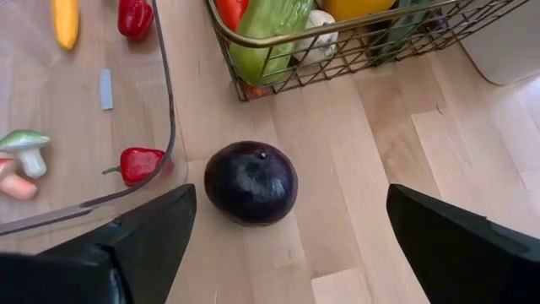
**Question:** From the round dark purple eggplant near (251, 181), how far is the toy mushroom near (25, 150)? (Unit: mm) Number only.
**Answer:** 171

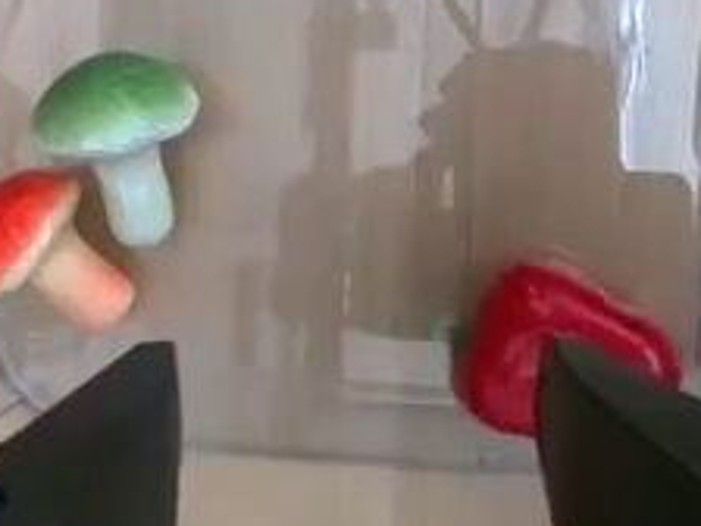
**Question:** From the small red pepper near (511, 339), how far is pixel (533, 201)? (Unit: mm) Number only.
**Answer:** 35

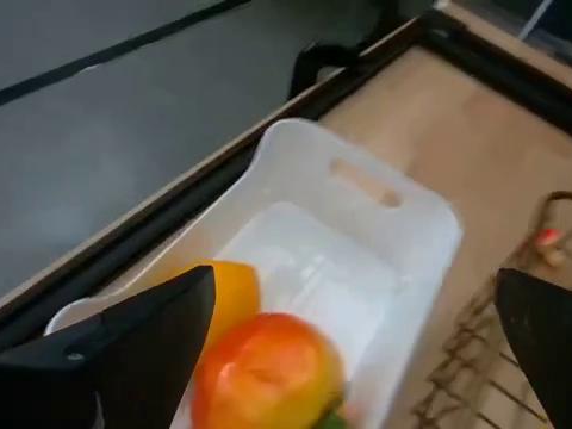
**Question:** From the orange pepper near (265, 372), how far is pixel (565, 341)? (Unit: mm) Number only.
**Answer:** 128

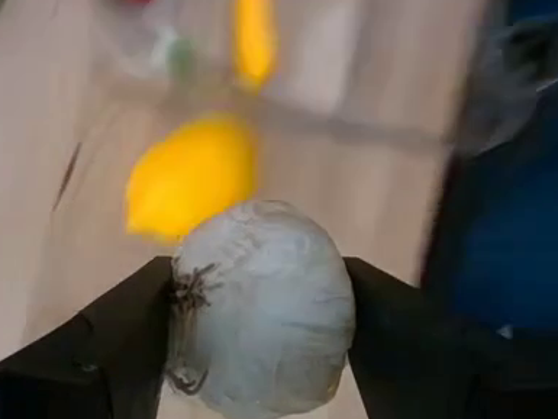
**Question:** From the white garlic bulb near (263, 310), how far is pixel (461, 179)? (Unit: mm) Number only.
**Answer:** 274

